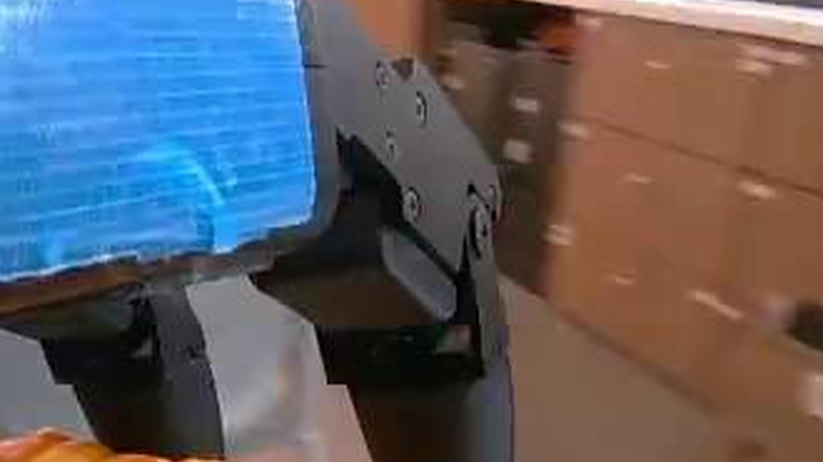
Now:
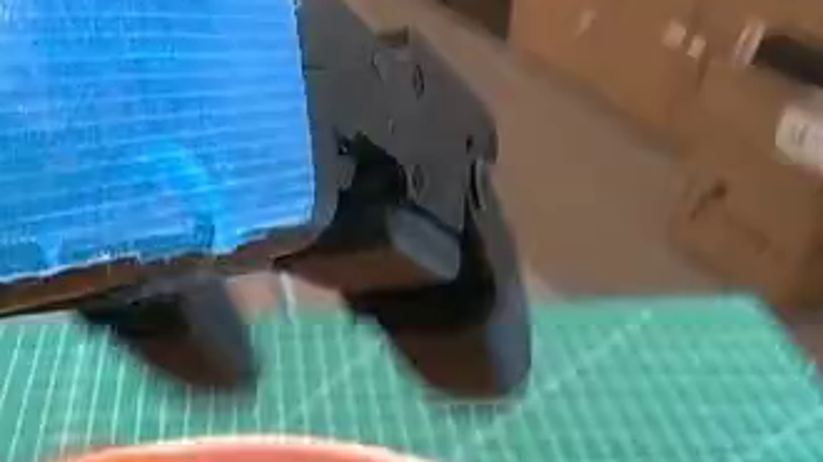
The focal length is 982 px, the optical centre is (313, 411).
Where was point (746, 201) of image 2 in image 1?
[780, 459]
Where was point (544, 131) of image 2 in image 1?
[580, 381]
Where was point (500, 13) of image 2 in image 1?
[540, 274]
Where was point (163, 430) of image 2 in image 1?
out of view
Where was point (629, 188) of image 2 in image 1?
[664, 440]
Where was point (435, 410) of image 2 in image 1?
out of view
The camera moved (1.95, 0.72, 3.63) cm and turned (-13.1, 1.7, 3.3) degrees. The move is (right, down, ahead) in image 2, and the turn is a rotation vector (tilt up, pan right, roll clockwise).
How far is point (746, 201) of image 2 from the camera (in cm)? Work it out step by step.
Match in image 1: (780, 459)
Lens distortion: small
With the camera's turn undone = (780, 459) rotated by (13.1, -1.7, -3.3) degrees = (748, 207)
Shift in y = 207 - 201 = 6 px, too small to triangulate
Depth ≈ 177.6 cm
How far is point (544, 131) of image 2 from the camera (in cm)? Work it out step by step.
Match in image 1: (580, 381)
Lens distortion: small
With the camera's turn undone = (580, 381) rotated by (13.1, -1.7, -3.3) degrees = (549, 137)
Shift in y = 137 - 131 = 6 px, too small to triangulate
Depth ≈ 237.5 cm
